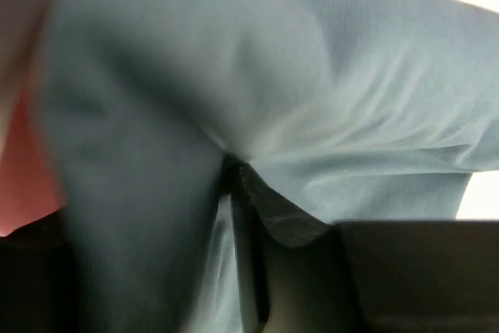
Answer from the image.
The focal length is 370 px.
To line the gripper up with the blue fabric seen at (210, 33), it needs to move 7 mm right.
